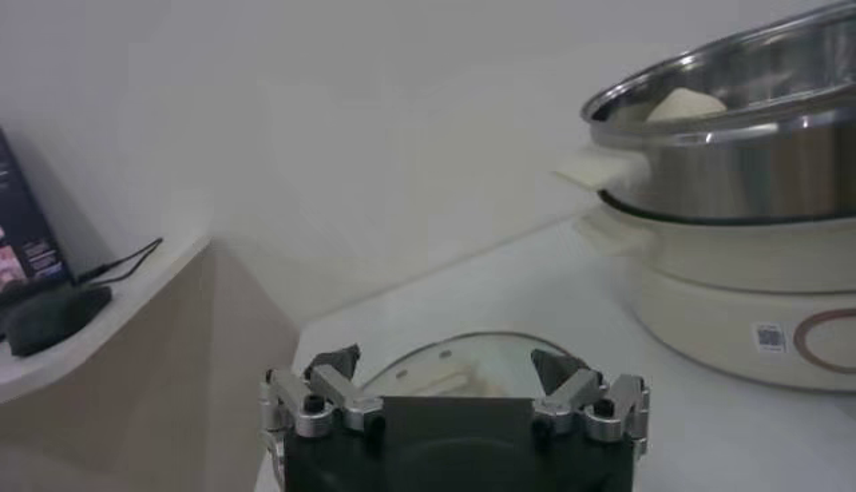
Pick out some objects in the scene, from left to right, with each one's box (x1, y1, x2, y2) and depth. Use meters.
- black computer mouse: [0, 286, 112, 357], 0.405 m
- black screen: [0, 130, 70, 297], 0.600 m
- glass pot lid: [362, 332, 570, 398], 0.460 m
- white electric cooker: [559, 1, 856, 390], 0.265 m
- stainless steel steamer pot: [582, 1, 856, 225], 0.241 m

